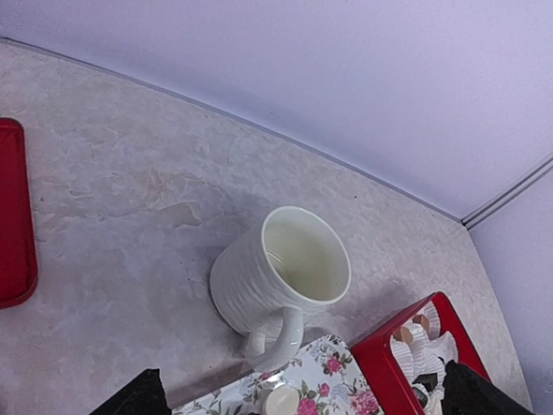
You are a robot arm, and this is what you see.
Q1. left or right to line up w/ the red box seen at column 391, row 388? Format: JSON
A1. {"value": "right"}

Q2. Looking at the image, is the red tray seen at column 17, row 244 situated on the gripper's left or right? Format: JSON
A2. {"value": "left"}

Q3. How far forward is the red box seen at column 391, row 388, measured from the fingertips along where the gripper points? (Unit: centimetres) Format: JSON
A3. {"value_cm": 12.8}

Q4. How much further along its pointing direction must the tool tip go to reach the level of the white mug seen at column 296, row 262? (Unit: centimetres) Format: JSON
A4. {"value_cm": 20.4}

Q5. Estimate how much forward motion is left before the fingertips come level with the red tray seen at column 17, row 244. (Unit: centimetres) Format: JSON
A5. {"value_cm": 10.0}

